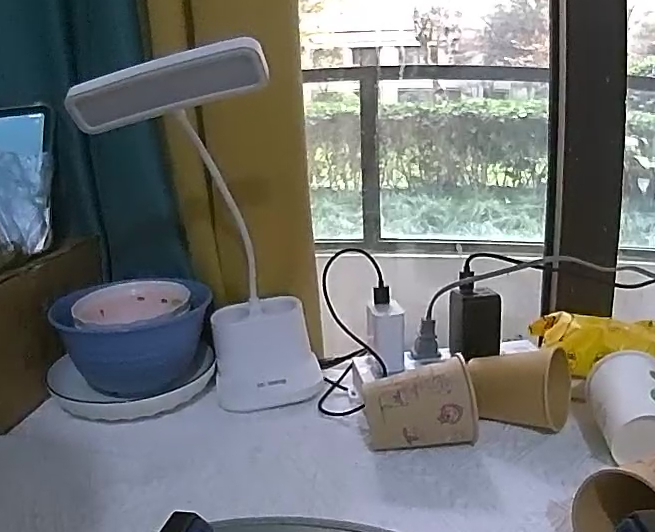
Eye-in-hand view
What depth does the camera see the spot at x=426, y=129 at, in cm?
199.3
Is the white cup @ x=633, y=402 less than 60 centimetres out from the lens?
Yes.
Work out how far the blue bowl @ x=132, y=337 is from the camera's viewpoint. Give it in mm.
526
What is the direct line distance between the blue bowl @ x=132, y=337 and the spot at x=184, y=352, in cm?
5.9
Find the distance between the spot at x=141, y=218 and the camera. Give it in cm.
63.1
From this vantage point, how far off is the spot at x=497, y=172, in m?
1.977
